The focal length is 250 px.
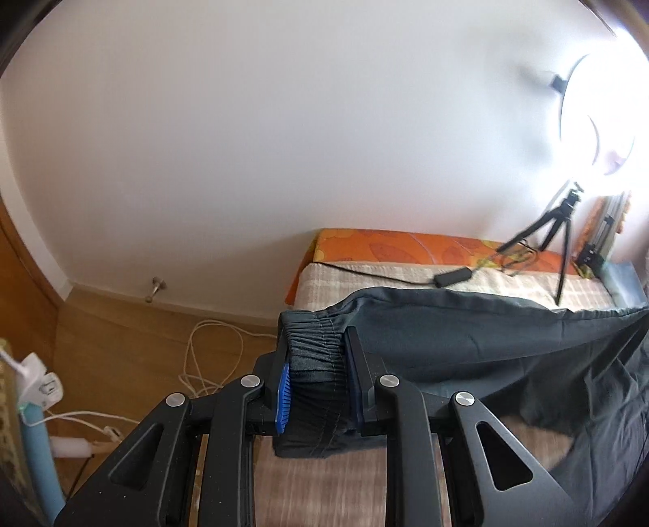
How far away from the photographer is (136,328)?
65.8 centimetres

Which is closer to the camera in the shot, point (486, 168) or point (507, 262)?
point (486, 168)

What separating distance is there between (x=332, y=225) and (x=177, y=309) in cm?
58.1

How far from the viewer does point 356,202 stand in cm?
41.2

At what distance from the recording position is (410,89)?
266 millimetres

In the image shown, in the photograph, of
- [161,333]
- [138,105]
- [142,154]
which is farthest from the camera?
[161,333]

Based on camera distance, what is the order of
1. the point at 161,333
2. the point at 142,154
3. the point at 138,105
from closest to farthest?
the point at 138,105 < the point at 142,154 < the point at 161,333

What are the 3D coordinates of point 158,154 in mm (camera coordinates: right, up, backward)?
(-301, 218, -361)

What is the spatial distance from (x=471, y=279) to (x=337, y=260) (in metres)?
0.22

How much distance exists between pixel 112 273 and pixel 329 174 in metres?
0.78

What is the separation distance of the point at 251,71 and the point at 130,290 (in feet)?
2.55

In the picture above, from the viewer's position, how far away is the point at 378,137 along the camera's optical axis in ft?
1.08

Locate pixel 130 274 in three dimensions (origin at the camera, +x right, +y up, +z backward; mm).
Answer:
(-596, -11, -625)

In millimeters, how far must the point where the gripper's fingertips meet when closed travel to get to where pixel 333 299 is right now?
194

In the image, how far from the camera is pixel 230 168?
15.05 inches

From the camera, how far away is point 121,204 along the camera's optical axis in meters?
0.44

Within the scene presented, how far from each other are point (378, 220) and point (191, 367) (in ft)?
1.97

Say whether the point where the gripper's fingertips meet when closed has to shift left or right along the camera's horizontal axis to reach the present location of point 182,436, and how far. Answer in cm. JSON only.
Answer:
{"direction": "left", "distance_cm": 3.8}

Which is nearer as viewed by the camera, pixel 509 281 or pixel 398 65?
pixel 398 65

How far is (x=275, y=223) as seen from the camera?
18.03 inches

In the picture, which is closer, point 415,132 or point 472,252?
point 415,132

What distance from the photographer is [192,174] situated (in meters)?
0.39

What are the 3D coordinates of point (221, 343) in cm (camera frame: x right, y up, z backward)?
(-27.7, -20.4, -65.0)

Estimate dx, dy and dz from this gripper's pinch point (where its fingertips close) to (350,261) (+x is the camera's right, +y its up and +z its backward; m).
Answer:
(0.047, 0.050, -0.246)

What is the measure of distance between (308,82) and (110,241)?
0.66 meters

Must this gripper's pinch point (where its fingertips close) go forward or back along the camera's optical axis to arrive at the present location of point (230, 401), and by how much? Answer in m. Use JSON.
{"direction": "back", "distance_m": 0.064}

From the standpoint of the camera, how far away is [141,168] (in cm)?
38.0
